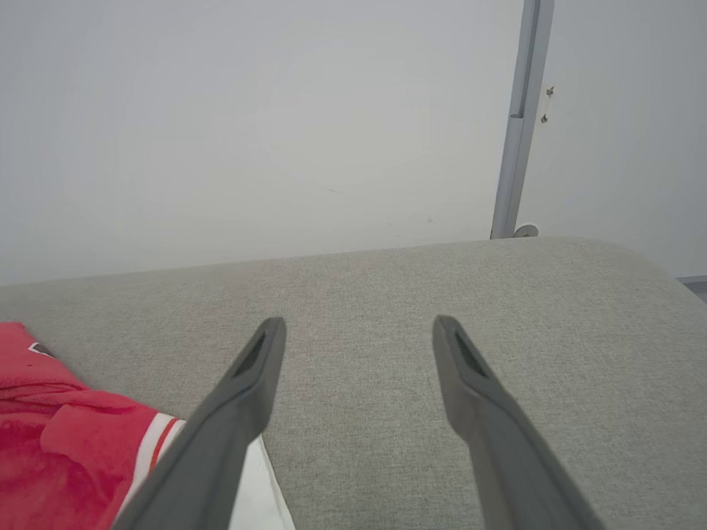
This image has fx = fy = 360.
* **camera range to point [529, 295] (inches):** 13.6
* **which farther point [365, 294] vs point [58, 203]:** point [58, 203]
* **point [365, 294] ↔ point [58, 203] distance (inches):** 19.9
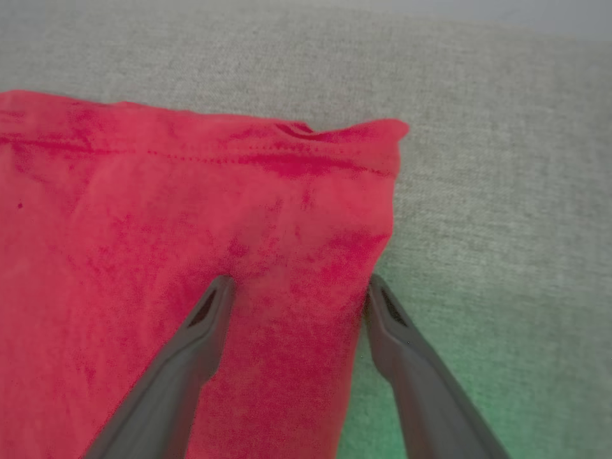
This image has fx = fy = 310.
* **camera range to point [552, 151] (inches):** 4.8
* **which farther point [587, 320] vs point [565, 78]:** point [565, 78]
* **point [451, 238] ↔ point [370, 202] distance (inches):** 1.2
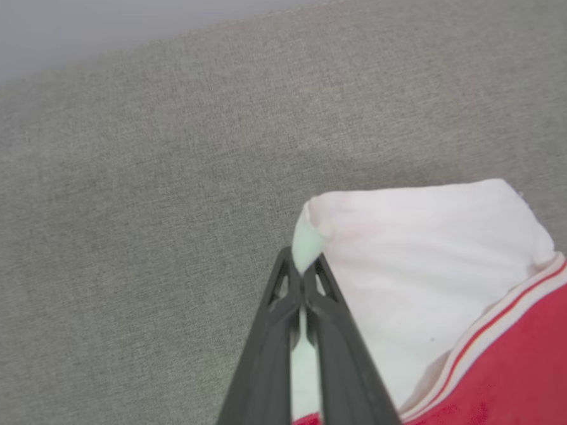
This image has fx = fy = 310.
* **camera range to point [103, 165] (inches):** 7.2
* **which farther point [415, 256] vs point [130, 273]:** point [130, 273]
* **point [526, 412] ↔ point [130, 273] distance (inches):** 8.5
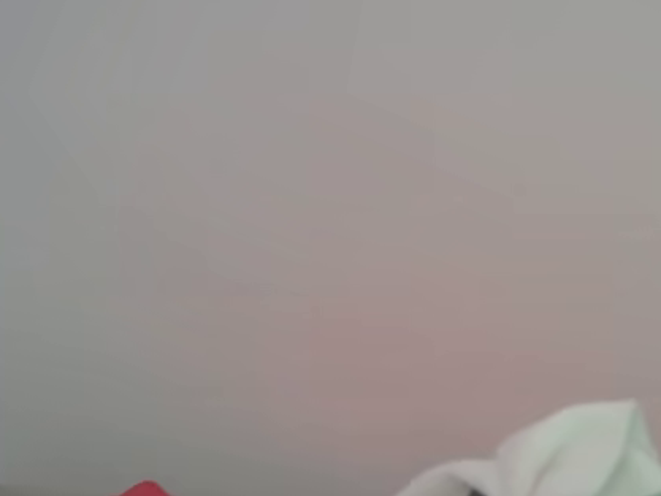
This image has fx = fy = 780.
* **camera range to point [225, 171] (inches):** 15.8
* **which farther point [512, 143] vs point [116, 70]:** point [116, 70]
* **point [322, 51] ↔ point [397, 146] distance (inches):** 1.9
